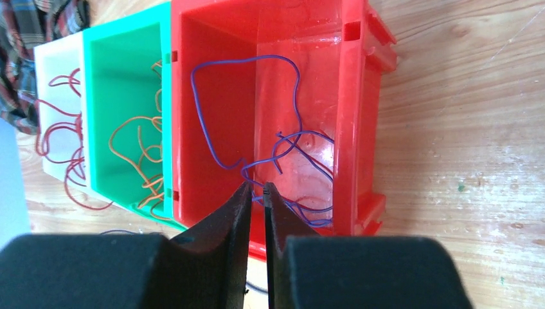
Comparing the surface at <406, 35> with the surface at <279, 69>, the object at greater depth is the surface at <279, 69>.
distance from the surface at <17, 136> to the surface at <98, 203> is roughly 15.1 inches
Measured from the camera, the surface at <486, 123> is 5.9 inches away.
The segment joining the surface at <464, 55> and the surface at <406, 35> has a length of 1.3 inches.
